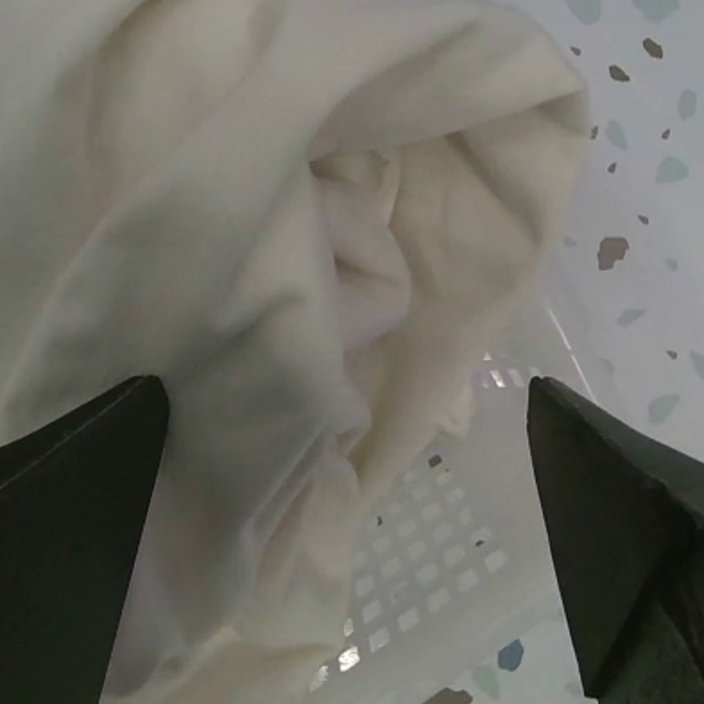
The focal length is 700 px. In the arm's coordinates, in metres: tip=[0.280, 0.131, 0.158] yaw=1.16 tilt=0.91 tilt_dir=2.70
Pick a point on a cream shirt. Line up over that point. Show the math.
Cream shirt: at (208, 201)
Going straight down, the gripper lands at: (343, 395)
Gap right in the image ≈ -0.024 m
Gap up in the image ≈ 0.035 m
Image right, in the arm's axes = (cos(yaw), sin(yaw)) = (cos(1.16), sin(1.16)) = (0.399, 0.917)
Image up, in the arm's axes = (-sin(yaw), cos(yaw)) = (-0.917, 0.399)
Move = gap right * image right + gap up * image up = -0.024 * (0.399, 0.917) + 0.035 * (-0.917, 0.399) = (-0.042, -0.008) m
Goal = tip + move = (0.280, 0.131) + (-0.042, -0.008) = (0.238, 0.123) m
Distance to move = sqrt((-0.042)^2 + (-0.008)^2) = 0.043 m
Lined up before moving (within 0.02 m)? 0.043 >= 0.02, so no
